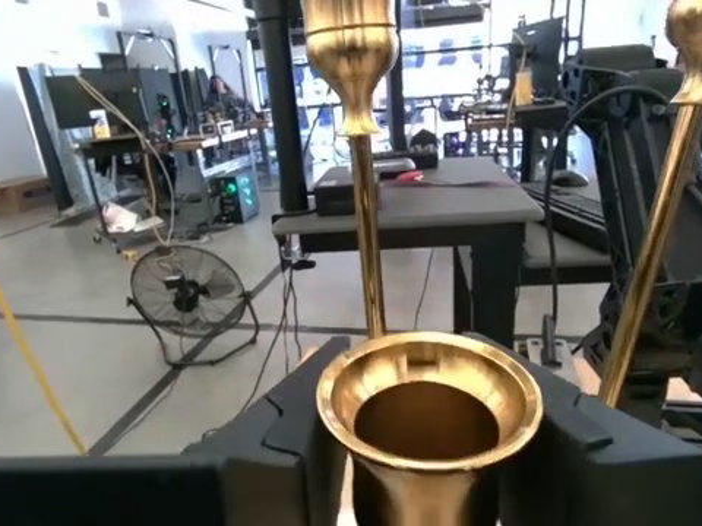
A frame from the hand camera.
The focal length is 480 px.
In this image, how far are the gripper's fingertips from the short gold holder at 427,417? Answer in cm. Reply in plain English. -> Straight-line range from the fingertips to the short gold holder at 427,417: 2.2 centimeters.
